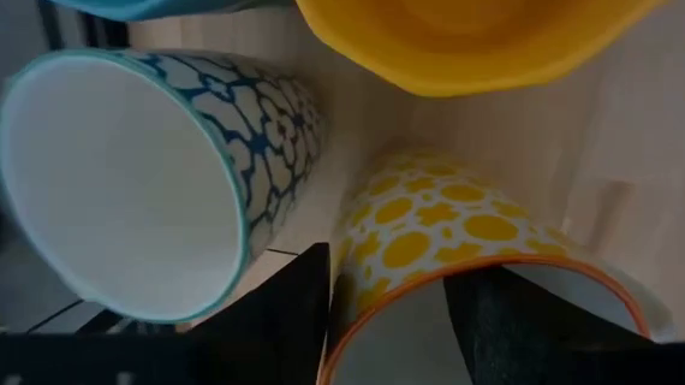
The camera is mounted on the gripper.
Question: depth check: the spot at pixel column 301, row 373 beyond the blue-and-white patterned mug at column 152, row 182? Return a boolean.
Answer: false

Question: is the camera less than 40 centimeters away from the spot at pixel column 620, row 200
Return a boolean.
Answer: true

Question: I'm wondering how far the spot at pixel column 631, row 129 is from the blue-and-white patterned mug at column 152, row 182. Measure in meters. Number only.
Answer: 0.226

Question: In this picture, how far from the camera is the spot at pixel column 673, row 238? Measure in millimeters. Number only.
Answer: 211

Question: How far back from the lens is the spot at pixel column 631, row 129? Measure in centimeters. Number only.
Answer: 19.8

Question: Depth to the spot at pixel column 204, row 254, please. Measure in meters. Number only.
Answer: 0.111

